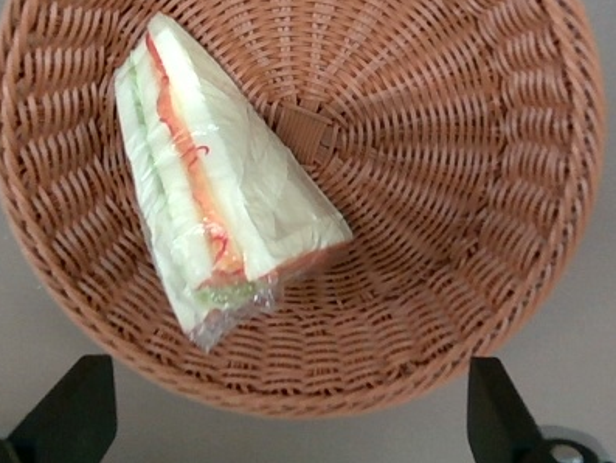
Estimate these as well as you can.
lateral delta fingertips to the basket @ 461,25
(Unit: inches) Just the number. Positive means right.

3

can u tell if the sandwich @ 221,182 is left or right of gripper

left

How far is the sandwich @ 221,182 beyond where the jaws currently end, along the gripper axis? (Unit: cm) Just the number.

8

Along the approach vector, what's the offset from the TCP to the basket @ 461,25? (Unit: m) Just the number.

0.17

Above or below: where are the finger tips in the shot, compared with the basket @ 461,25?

below

